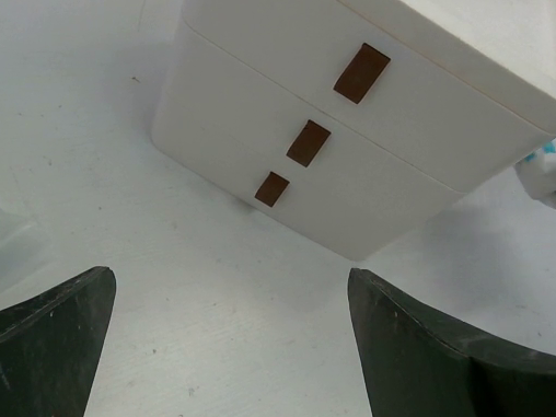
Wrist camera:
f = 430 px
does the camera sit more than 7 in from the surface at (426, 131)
Yes.
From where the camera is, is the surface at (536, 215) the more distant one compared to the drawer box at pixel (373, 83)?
Yes.
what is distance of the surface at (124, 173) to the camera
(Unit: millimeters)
409
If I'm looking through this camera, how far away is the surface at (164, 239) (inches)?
15.5
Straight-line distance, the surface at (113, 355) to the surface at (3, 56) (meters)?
0.318
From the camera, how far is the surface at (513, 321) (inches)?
20.6
